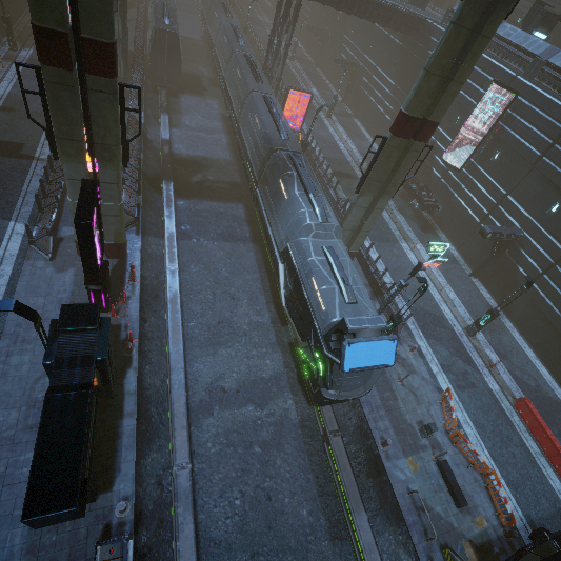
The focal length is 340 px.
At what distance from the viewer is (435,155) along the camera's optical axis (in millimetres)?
30182

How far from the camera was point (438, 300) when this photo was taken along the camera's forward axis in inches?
917

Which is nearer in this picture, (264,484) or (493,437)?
(264,484)

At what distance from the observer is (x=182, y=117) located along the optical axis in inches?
1242

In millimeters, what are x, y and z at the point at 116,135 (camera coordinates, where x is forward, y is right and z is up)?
(13036, -6305, 5619)

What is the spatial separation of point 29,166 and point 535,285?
33.1 meters

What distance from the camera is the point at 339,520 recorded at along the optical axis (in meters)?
14.2

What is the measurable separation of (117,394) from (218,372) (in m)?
4.52

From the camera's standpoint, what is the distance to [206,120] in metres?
32.5

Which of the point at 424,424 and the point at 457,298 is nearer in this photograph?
the point at 424,424

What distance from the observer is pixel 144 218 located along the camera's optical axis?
20.9 m

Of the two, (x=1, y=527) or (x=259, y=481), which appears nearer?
(x=1, y=527)

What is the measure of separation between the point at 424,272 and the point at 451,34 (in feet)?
51.8

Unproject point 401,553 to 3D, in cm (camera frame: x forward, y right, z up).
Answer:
(1354, 482, -1077)

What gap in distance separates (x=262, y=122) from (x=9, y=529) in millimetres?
24104

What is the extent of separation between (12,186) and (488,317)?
95.1ft

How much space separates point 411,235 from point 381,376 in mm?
14383

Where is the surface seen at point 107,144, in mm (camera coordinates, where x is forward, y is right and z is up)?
(13195, -6697, 5308)

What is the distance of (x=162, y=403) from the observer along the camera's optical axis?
49.3 feet

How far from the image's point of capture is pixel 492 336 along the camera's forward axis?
22.5 meters

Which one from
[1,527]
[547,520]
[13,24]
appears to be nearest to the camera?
[1,527]

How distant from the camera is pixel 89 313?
11563 millimetres

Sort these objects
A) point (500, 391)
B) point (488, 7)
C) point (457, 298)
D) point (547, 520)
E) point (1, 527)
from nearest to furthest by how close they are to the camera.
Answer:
1. point (1, 527)
2. point (488, 7)
3. point (547, 520)
4. point (500, 391)
5. point (457, 298)
